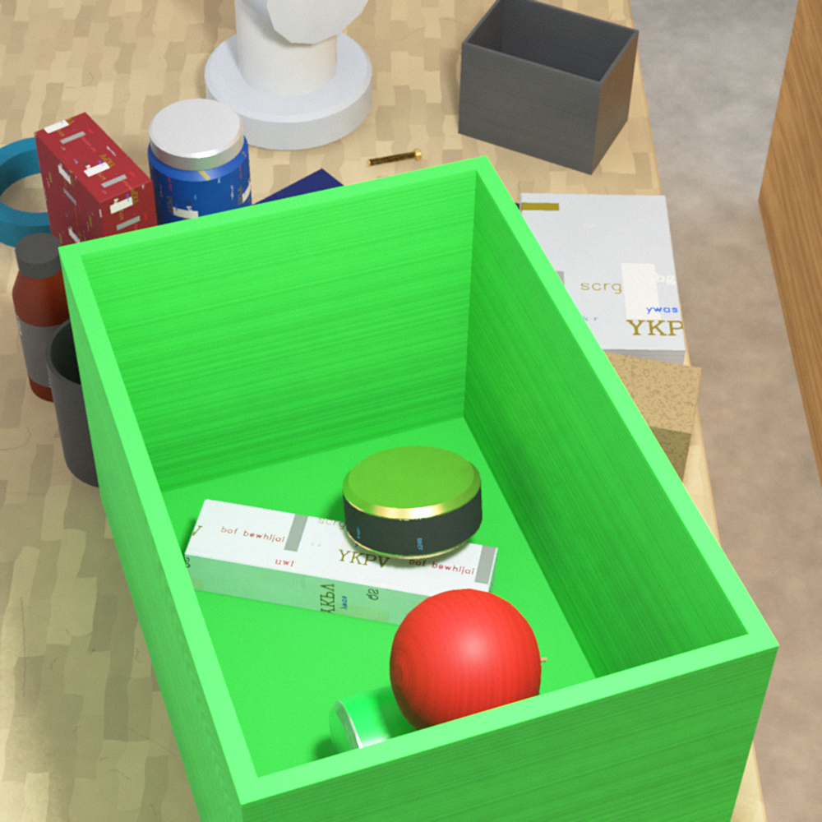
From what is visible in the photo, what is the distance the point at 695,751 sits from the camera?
2.926 ft

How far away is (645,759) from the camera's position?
0.88m

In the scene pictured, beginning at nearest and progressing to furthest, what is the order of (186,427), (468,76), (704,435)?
1. (186,427)
2. (468,76)
3. (704,435)

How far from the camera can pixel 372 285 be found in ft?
3.67

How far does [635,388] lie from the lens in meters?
1.14

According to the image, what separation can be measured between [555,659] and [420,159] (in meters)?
0.48

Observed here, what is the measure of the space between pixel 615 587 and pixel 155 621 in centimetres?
25.6

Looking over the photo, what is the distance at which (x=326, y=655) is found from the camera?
1102mm

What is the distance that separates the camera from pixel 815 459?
232.9 cm

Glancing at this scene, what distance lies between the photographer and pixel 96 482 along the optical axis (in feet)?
3.91

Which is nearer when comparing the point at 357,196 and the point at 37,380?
the point at 357,196

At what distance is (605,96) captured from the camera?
4.527 ft

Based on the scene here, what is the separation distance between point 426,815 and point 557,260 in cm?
51.4

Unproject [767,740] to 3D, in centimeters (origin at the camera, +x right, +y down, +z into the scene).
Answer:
(40.1, 37.0, 203.8)

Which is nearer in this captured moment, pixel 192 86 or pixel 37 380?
pixel 37 380

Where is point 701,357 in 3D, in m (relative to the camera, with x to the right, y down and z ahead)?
(0.393, -0.073, 2.452)

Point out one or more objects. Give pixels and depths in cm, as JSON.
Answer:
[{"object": "box", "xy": [320, 565], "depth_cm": 110.4}, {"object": "can", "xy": [413, 501], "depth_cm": 108.0}]

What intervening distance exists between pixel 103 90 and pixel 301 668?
0.60m
